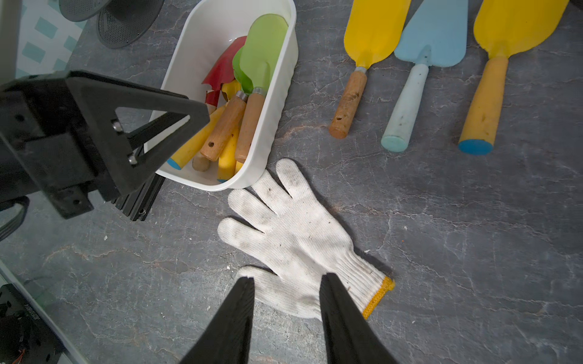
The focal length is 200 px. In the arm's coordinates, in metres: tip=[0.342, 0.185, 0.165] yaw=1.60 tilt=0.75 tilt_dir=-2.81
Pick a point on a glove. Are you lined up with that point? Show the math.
Glove: at (298, 240)
Going straight down, the gripper lands at: (322, 256)
Gap right in the image ≈ -0.029 m
Gap up in the image ≈ 0.015 m
Image right, in the arm's axes = (cos(yaw), sin(yaw)) = (cos(1.60), sin(1.60)) = (-0.029, 1.000)
Image up, in the arm's axes = (-sin(yaw), cos(yaw)) = (-1.000, -0.029)
Move = gap right × image right + gap up × image up = -0.029 × (-0.029, 1.000) + 0.015 × (-1.000, -0.029) = (-0.014, -0.029) m
Target = tip + move = (0.342, 0.185) + (-0.014, -0.029) = (0.328, 0.156) m
Length of the move = √((-0.014)² + (-0.029)²) = 0.032 m
Lined up (within 0.02 m)? 0.032 ≥ 0.02, so no
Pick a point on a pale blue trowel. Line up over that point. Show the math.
Pale blue trowel: at (434, 37)
Going straight down, the gripper lands at: (322, 256)
Gap right in the image ≈ 0.141 m
Gap up in the image ≈ 0.235 m
Image right, in the arm's axes = (cos(yaw), sin(yaw)) = (cos(1.60), sin(1.60)) = (-0.029, 1.000)
Image up, in the arm's axes = (-sin(yaw), cos(yaw)) = (-1.000, -0.029)
Move = gap right × image right + gap up × image up = 0.141 × (-0.029, 1.000) + 0.235 × (-1.000, -0.029) = (-0.239, 0.134) m
Target = tip + move = (0.342, 0.185) + (-0.239, 0.134) = (0.103, 0.319) m
Length of the move = √((-0.239)² + 0.134²) = 0.274 m
Already lined up (within 0.02 m)? 0.274 ≥ 0.02, so no
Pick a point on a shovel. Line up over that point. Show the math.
Shovel: at (513, 25)
Going straight down, the gripper lands at: (322, 256)
Gap right in the image ≈ 0.214 m
Gap up in the image ≈ 0.227 m
Image right, in the arm's axes = (cos(yaw), sin(yaw)) = (cos(1.60), sin(1.60)) = (-0.029, 1.000)
Image up, in the arm's axes = (-sin(yaw), cos(yaw)) = (-1.000, -0.029)
Move = gap right × image right + gap up × image up = 0.214 × (-0.029, 1.000) + 0.227 × (-1.000, -0.029) = (-0.233, 0.207) m
Target = tip + move = (0.342, 0.185) + (-0.233, 0.207) = (0.109, 0.392) m
Length of the move = √((-0.233)² + 0.207²) = 0.312 m
Already lined up (within 0.02 m)? 0.312 ≥ 0.02, so no
